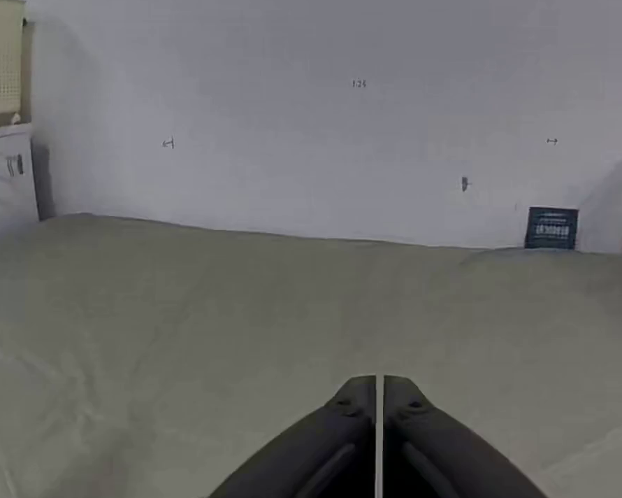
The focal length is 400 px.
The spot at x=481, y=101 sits 103.4 cm from the camera.
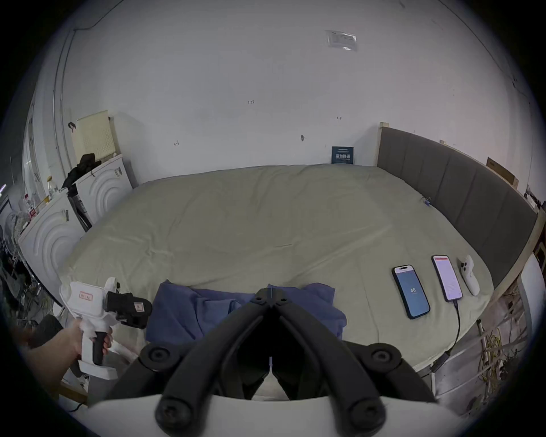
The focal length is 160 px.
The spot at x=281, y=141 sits 106.4 cm from the camera.
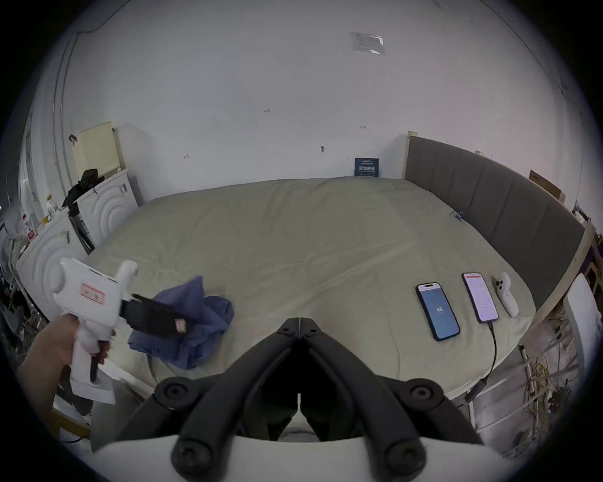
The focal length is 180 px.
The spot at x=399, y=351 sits 25.5 cm from the camera.
